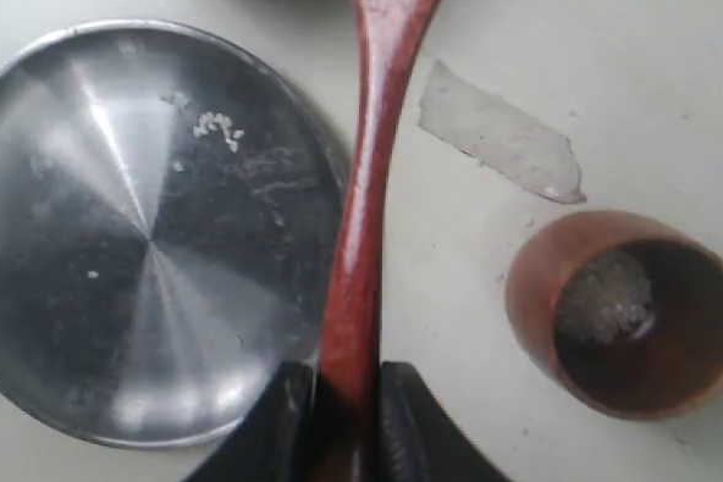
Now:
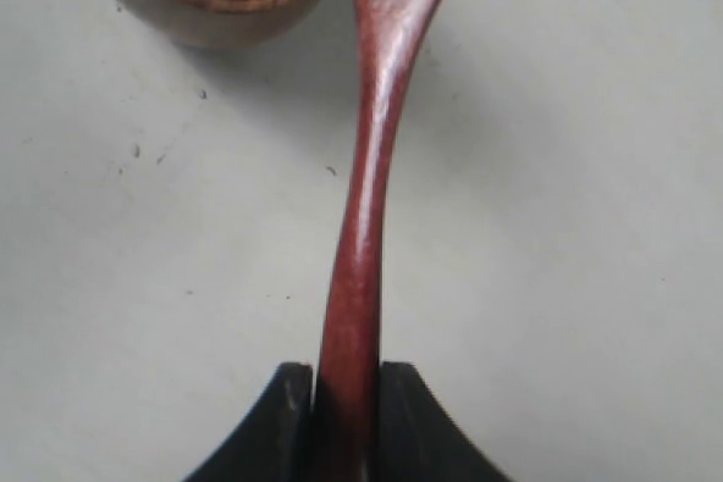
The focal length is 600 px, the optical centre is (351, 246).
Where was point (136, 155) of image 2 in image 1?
[530, 441]
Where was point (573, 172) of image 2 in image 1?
out of view
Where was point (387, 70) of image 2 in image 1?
moved
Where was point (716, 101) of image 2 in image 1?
out of view
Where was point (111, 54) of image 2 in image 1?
[514, 373]
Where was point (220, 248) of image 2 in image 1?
out of view
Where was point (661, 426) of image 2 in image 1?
out of view
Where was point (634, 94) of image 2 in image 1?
out of view
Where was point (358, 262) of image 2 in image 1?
moved
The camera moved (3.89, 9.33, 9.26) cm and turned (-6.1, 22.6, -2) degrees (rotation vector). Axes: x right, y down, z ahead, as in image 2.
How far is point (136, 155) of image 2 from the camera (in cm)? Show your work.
Same point in image 1: (530, 441)
Lens distortion: small
Without the rotation = (530, 441) rotated by (6.1, -22.6, 2) degrees = (281, 368)
Parallax in y = 368 - 155 = 213 px
Pixels from centre = 368 - 246 = 122 px
Depth = (focal length × move down - pixels from centre × move ahead) / parallax = (600 × 9.33 - 122 × 9.26) / 213 = (5598 - 1129.72) / 213 = 4468.28 / 213 = 21.0 cm
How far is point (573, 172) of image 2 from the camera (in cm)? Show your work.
Same point in image 1: out of view, so can't triangulate
Estimated depth ≈ 26.7 cm
